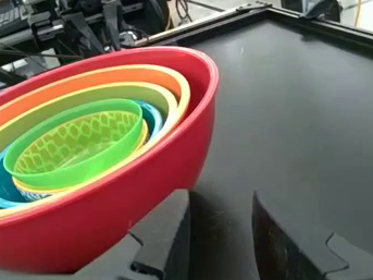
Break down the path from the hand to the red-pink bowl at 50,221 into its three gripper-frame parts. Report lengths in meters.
left: 0.081, down: 0.050, forward: 0.067
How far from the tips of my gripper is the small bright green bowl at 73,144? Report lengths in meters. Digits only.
0.273
